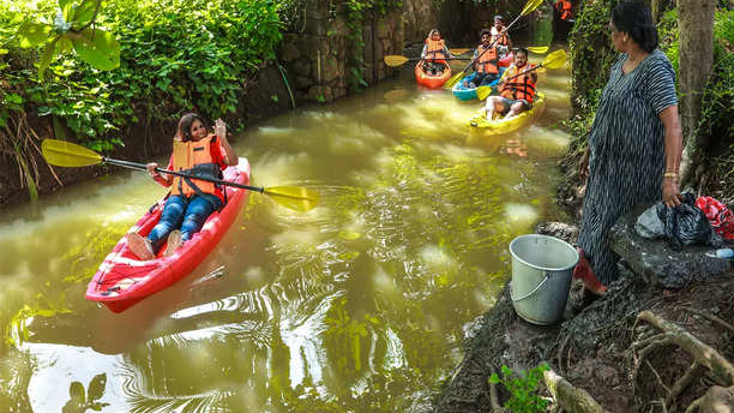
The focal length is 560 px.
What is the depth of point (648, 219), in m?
3.02
